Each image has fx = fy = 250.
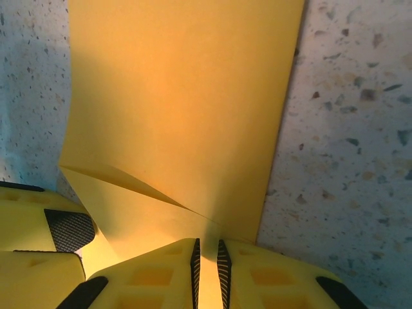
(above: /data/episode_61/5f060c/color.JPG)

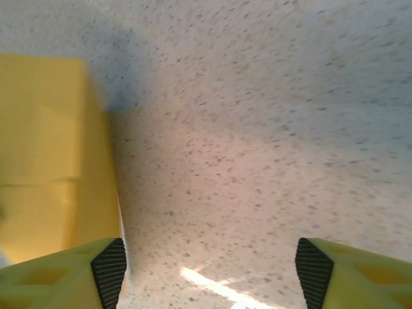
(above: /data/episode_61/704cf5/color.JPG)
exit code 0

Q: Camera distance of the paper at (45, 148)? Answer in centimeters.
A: About 17.7 cm
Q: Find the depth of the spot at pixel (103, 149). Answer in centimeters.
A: About 23.2 cm
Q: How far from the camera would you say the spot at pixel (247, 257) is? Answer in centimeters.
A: About 19.3 cm
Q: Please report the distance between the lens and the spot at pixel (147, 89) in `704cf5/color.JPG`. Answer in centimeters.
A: About 25.6 cm
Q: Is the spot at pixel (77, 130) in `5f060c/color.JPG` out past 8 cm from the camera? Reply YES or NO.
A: YES
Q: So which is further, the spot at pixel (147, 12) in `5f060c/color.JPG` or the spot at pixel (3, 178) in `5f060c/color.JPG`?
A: The spot at pixel (3, 178) in `5f060c/color.JPG`
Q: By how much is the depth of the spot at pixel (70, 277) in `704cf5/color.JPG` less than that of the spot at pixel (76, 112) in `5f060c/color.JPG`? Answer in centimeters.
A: 5.3 cm
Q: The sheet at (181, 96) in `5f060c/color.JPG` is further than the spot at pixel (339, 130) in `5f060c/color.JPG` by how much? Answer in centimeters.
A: About 2.1 cm
